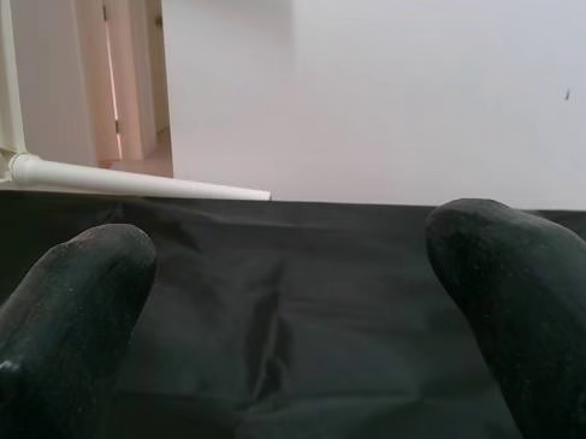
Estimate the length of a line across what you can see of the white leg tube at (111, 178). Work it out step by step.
Physical size ≈ 36.8 cm
Endpoints: (9, 167), (269, 195)
Apparent size = √((269 - 9)² + (195 - 167)²) = 262 px
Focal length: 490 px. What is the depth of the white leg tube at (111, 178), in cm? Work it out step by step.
Distance from the camera = focal length × physical size / apparent size = 490 × 36.8 / 262 = 68.8 cm
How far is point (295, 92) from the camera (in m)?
0.673
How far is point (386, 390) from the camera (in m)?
0.325
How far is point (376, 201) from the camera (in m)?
0.702
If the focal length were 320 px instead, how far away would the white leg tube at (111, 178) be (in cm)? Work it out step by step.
Distance from the camera = focal length × physical size / apparent size = 320 × 36.8 / 262 = 44.9 cm
